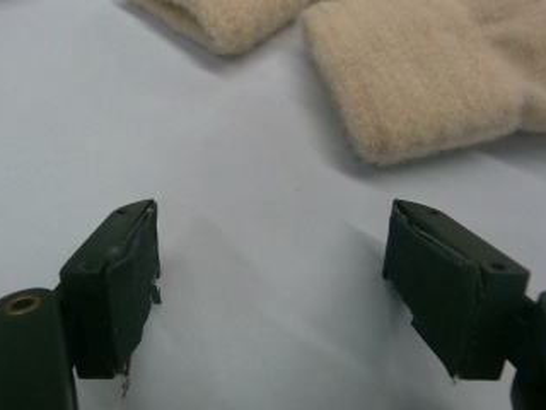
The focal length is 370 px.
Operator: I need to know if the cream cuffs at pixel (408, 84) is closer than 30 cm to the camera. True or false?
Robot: true
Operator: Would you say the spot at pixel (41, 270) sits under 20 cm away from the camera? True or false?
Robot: true
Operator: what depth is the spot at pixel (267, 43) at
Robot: approx. 16.2 cm
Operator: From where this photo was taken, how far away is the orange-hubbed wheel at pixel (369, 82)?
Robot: I'd need a view that shows the orange-hubbed wheel, and this one doesn't.
